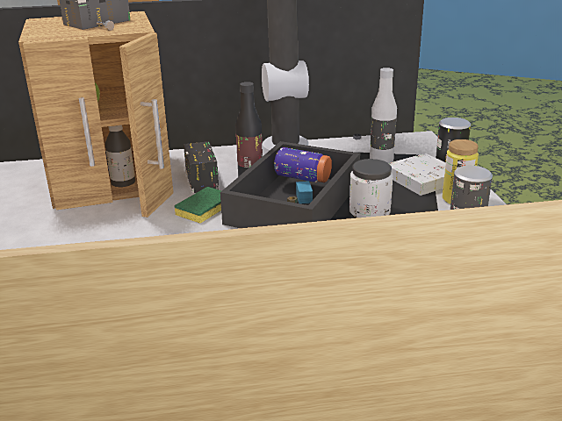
- What distance is the can located at x=471, y=188 from the camera at? Reply in plain English.
- The camera is separated from the can located at x=471, y=188 by 1.28 metres.
- Give the 3D distance separating the box located at x=201, y=166 and the can located at x=471, y=188. Reply in plain English.
- The Euclidean distance from the box located at x=201, y=166 to the can located at x=471, y=188 measures 0.59 metres.
- Give the 3D distance separating point x=33, y=96 and the jar located at x=302, y=165. Reply in plain English.
- The straight-line distance between point x=33, y=96 and the jar located at x=302, y=165 is 0.57 metres.
- How far off is the box located at x=201, y=166 from whoever took this picture? Reply in plain English.
- The camera is separated from the box located at x=201, y=166 by 1.46 metres.
- Looking at this photo, what's the depth of the bottle located at x=384, y=119? Reply in plain English.
- Along the camera's viewing axis, the bottle located at x=384, y=119 is 1.55 metres out.
- So how far away from us is the jar located at x=302, y=165 in this picture? Reply in plain English.
- The camera is separated from the jar located at x=302, y=165 by 1.42 metres.
- Point x=6, y=409 is how far from the camera? Reply in plain English.
- The z-distance from the camera to point x=6, y=409 is 0.95 metres.
